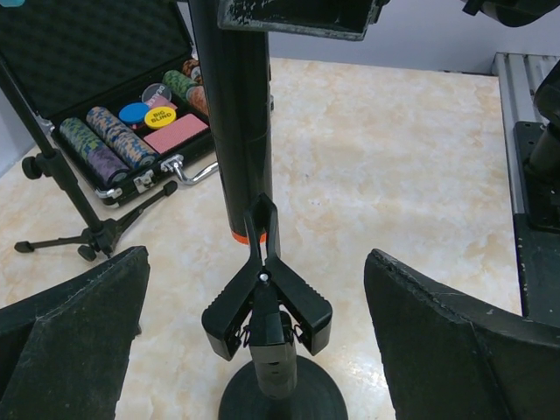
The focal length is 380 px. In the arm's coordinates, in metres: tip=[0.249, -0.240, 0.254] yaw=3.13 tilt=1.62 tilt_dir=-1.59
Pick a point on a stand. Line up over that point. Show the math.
Stand: at (280, 388)
Going straight down, the gripper lands at: (256, 277)
Gap right in the image ≈ 0.001 m
Gap up in the image ≈ -0.012 m
Image right, in the arm's axes = (cos(yaw), sin(yaw)) = (cos(3.13), sin(3.13)) = (-1.000, 0.012)
Image up, in the arm's axes = (-sin(yaw), cos(yaw)) = (-0.012, -1.000)
Move = gap right × image right + gap up × image up = 0.001 × (-1.000, 0.012) + (-0.012) × (-0.012, -1.000) = (-0.001, 0.012) m
Goal = tip + move = (0.249, -0.240) + (-0.001, 0.012) = (0.248, -0.228) m
Distance to move = √((-0.001)² + 0.012²) = 0.012 m
Already lined up (within 0.02 m)? 0.012 < 0.02, so yes
